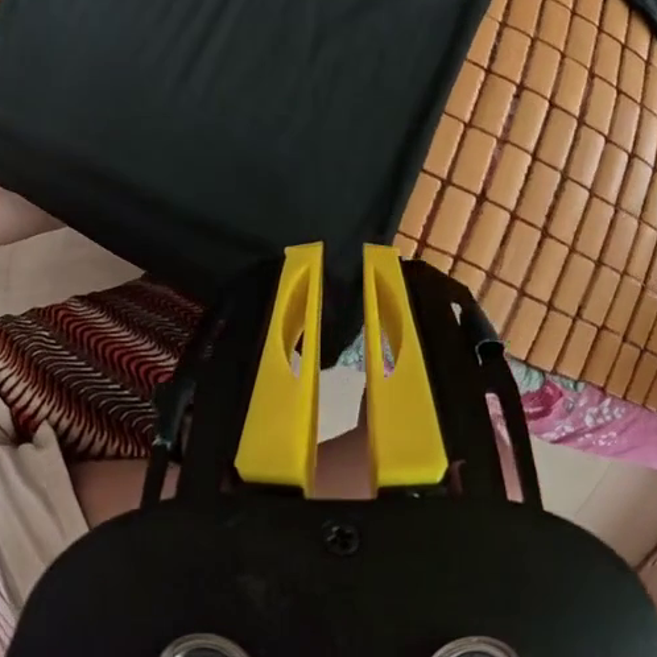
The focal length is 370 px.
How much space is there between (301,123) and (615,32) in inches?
8.54

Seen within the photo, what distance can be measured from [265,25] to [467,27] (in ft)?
0.387

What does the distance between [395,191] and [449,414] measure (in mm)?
146

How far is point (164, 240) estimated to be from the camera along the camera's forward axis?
21.9 cm

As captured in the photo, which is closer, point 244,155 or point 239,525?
point 239,525

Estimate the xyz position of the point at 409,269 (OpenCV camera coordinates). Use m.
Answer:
(0.023, -0.016, 0.101)

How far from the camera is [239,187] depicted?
0.635 ft

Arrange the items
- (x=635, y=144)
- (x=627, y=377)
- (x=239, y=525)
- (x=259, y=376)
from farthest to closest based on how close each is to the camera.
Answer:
(x=627, y=377)
(x=635, y=144)
(x=259, y=376)
(x=239, y=525)

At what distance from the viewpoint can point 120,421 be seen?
0.298 metres

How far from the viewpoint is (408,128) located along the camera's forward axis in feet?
0.570

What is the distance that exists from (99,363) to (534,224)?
399mm

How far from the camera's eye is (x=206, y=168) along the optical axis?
0.192 meters

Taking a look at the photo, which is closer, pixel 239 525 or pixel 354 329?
pixel 239 525

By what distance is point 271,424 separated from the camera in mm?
71

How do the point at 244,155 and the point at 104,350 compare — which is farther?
the point at 104,350

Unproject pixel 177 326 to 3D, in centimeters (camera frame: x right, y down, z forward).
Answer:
(-19.4, 0.3, 45.9)

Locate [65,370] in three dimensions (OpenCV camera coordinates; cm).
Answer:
(-25.5, 5.2, 31.4)

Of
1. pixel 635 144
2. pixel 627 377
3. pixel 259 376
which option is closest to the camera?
pixel 259 376

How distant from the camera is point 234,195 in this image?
19.5 cm

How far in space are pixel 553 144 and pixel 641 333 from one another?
0.137m

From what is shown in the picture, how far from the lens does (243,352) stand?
0.272 ft

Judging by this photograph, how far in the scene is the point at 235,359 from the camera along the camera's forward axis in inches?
3.21

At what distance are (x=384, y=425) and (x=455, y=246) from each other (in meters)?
0.147
